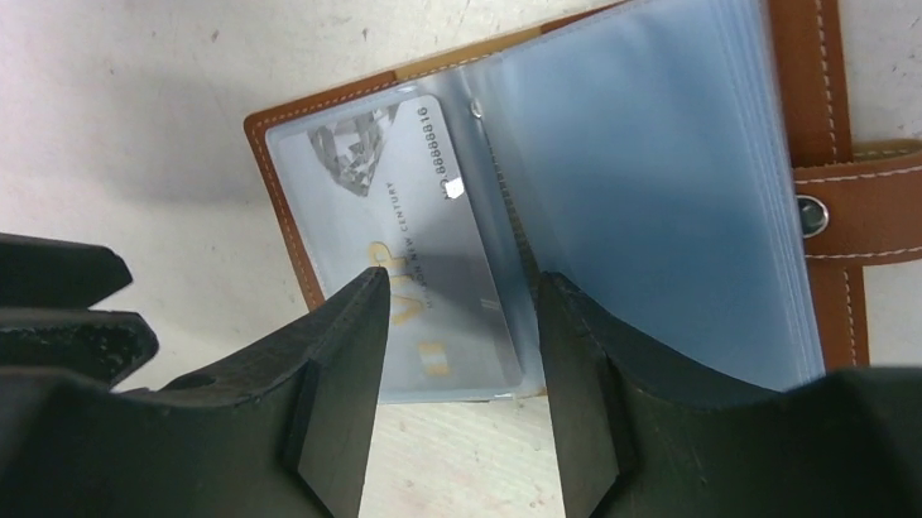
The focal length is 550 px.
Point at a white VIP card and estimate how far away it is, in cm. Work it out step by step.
Pixel: (368, 164)
Edge pixels: (350, 108), (434, 390)
Span in the image = sqrt((434 - 350)**2 + (390 - 108)**2) = 294 px
Actual span ~ 8.8 cm
Depth = focal length * actual span / span in the image = 550 * 8.8 / 294 = 16.5 cm
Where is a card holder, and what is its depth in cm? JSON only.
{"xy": [892, 176], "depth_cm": 10.7}
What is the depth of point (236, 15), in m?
0.165
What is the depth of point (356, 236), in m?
0.161
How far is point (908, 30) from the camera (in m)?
0.108
